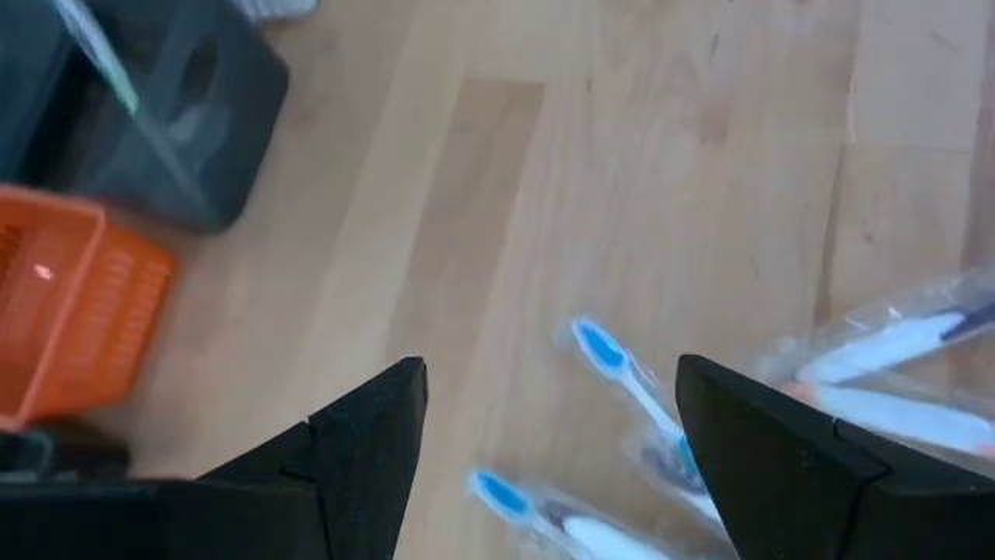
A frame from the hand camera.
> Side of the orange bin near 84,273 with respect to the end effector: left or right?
left
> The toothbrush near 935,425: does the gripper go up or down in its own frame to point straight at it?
down
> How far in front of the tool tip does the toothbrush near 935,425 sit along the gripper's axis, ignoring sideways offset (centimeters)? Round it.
approx. 5 cm
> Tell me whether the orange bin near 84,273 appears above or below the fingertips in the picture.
above
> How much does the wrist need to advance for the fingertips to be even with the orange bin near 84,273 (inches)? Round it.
approx. 5 in
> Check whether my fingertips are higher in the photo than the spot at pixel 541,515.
yes
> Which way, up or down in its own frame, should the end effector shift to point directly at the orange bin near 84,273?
down
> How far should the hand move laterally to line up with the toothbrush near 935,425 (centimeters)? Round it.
14 cm to the right
